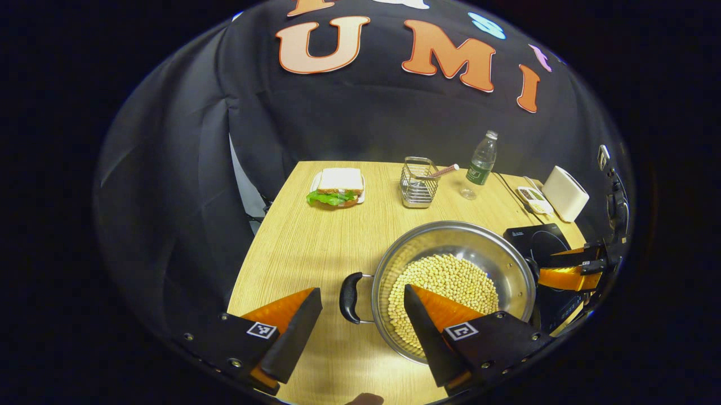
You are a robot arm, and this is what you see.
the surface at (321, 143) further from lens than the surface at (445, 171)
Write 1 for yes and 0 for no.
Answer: 1
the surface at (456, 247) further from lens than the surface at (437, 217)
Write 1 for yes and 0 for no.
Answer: 0
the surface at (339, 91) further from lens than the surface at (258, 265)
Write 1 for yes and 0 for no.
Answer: 1
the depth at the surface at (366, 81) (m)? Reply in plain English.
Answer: The camera sees the surface at (366, 81) at a depth of 0.437 m.
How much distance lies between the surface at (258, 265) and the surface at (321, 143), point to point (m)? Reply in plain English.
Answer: Taking depth into account, the surface at (258, 265) and the surface at (321, 143) are 0.513 m apart.
